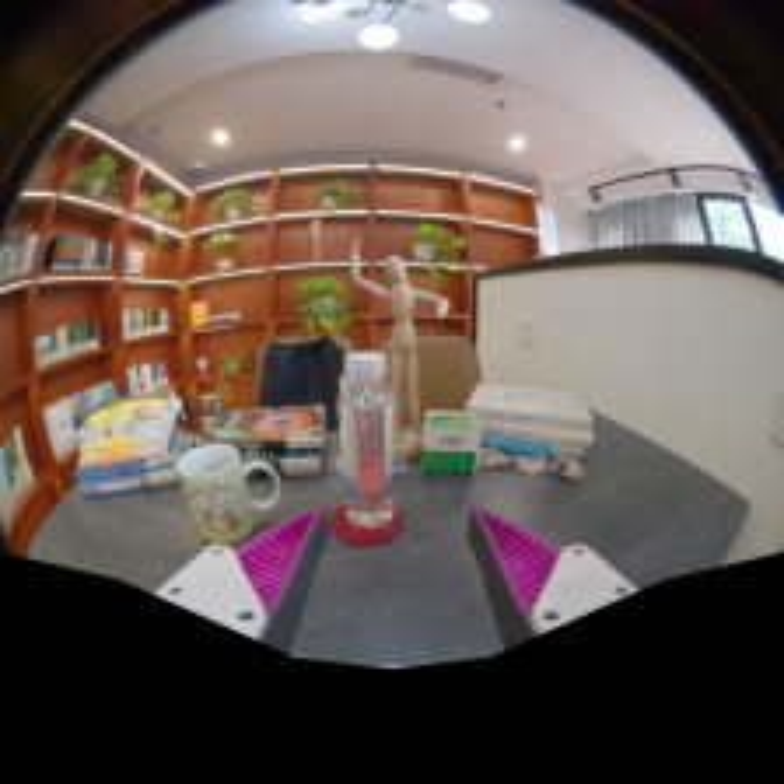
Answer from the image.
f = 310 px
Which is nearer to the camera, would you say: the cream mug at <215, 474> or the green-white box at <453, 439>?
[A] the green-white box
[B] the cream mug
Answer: B
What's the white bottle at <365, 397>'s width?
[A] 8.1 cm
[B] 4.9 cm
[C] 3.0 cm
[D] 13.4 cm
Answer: B
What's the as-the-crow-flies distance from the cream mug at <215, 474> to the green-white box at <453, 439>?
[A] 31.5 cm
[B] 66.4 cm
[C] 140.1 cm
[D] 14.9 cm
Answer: A
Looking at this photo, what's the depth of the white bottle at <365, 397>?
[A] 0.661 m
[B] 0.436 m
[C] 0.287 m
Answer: C
